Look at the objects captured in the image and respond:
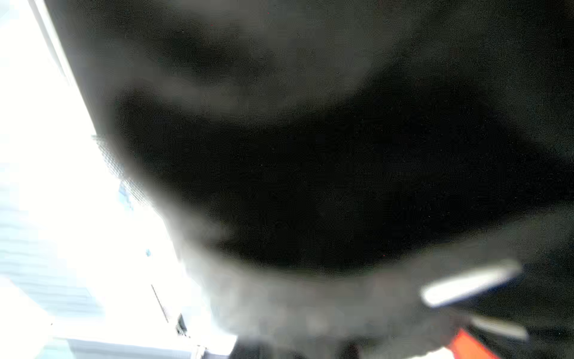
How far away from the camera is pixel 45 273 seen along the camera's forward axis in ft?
1.95

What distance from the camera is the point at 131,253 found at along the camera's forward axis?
0.30 m

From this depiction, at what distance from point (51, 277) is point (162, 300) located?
0.51 metres

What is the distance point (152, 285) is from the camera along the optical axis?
345 millimetres

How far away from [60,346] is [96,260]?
801mm

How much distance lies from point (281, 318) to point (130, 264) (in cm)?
34.7

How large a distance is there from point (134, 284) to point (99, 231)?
0.419ft

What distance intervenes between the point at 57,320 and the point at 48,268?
36.8 centimetres

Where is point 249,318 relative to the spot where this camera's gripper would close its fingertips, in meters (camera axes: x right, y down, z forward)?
(-0.010, -0.007, -0.029)

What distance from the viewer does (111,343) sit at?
752 mm

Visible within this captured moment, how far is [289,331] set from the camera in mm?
68

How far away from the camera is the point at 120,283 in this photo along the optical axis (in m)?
0.35

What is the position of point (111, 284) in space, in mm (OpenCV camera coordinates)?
(-290, 177, 350)

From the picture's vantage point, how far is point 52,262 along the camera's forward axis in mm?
561

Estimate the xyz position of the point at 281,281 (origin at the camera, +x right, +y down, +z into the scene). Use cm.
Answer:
(0.1, 3.2, 6.5)

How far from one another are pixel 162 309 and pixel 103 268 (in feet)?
0.46

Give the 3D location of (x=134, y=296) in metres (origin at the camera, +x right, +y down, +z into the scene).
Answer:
(-0.263, 0.206, 0.368)

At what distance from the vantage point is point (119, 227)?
0.27 m

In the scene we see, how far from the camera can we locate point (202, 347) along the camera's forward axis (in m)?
0.76
